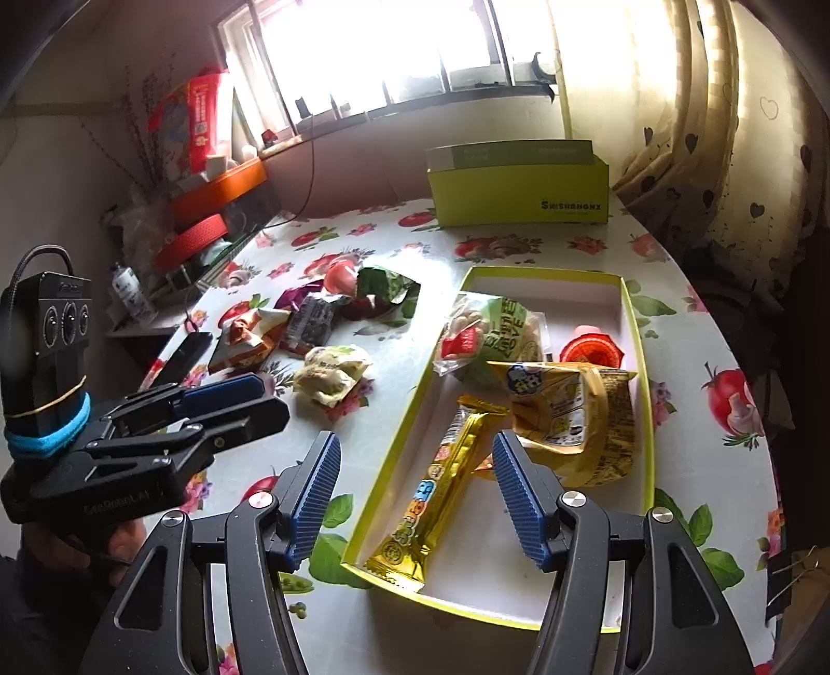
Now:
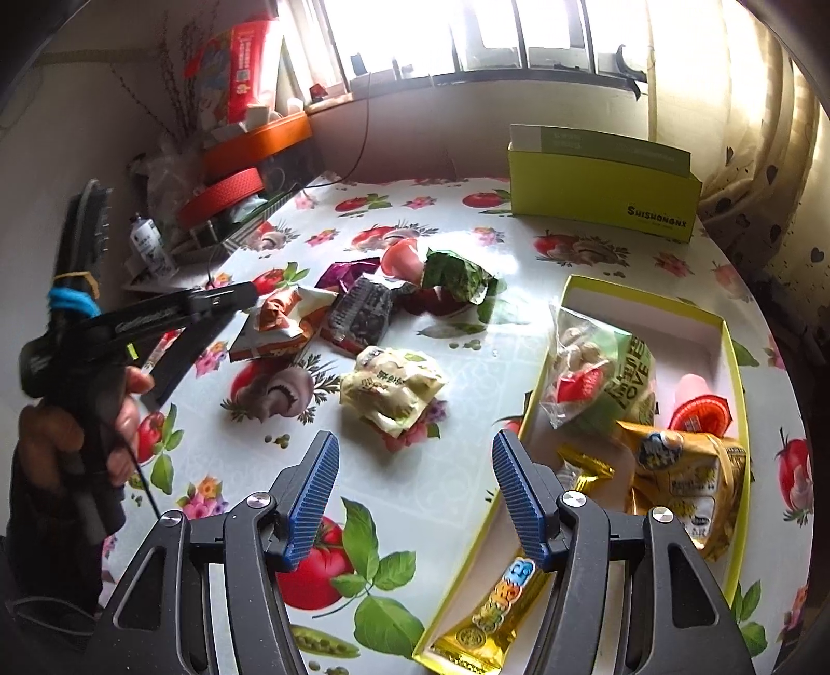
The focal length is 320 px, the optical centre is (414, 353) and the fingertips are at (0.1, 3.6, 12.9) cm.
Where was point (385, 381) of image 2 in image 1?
[324, 368]
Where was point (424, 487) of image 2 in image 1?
[357, 444]
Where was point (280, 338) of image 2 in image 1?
[246, 349]
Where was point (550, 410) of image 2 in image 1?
[437, 365]
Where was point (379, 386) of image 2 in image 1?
[320, 372]
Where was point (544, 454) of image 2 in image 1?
[450, 405]
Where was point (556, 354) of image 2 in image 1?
[445, 324]
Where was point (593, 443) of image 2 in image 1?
[488, 391]
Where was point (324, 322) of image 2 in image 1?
[282, 336]
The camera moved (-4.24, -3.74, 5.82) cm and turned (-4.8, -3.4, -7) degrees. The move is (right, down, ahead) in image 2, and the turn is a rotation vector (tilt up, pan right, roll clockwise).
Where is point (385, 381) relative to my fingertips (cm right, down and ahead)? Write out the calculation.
In image 1: (324, 368)
Lens distortion: small
Without the rotation = (324, 368) rotated by (4.8, 3.4, 7) degrees = (345, 331)
Disparity in y = 331 - 381 = -50 px
Pixels from centre = 331 - 353 = -22 px
Depth = (focal length × move down - pixels from centre × move ahead) / disparity = (320 × (-3.74) - (-22) × 5.82) / (-50) = (-1196.8 - (-128.04)) / (-50) = -1068.76 / (-50) = 21.4 cm
Right of the camera = (x - centre x) × depth / focal length = (385 - 414) × 21.4 / 320 = -1.9 cm
Down from the camera = (y - centre y) × depth / focal length = (381 - 353) × 21.4 / 320 = 1.9 cm
Offset = (right, down, depth) - fingertips = (-1.9, 1.9, 21.4) - (0.1, 3.6, 12.9) = (-2.0, -1.7, 8.5) cm
Is that point where the fingertips would close? no
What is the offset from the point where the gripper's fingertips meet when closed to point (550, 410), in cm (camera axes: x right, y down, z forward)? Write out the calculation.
In image 1: (437, 365)
Lens distortion: too large to triangulate
Estimated depth ≈ 15.4 cm
Right of the camera ≈ 7.1 cm
Down from the camera ≈ 3.0 cm
Offset = (right, down, depth) - fingertips = (7.1, 3.0, 15.4) - (0.1, 3.6, 12.9) = (7.0, -0.6, 2.5) cm
Is that point where the fingertips would close? no
